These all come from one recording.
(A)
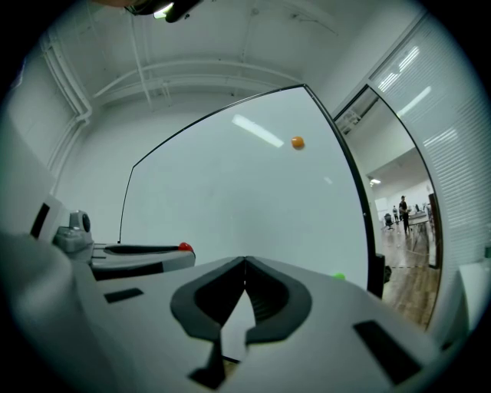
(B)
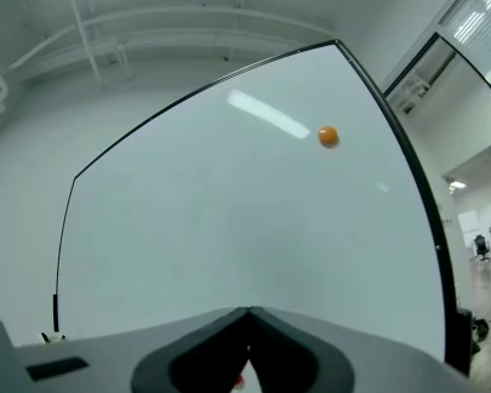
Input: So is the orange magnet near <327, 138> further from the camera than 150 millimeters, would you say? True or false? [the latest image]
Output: True
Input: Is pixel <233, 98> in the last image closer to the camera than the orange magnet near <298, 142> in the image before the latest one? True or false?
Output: False
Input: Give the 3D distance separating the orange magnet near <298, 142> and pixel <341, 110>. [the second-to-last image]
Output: Approx. 1423 millimeters
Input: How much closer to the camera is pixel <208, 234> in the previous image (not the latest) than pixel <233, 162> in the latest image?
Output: 43 millimeters
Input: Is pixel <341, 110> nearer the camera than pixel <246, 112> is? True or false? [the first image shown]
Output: False
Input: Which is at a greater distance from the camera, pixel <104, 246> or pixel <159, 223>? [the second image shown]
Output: Pixel <104, 246>
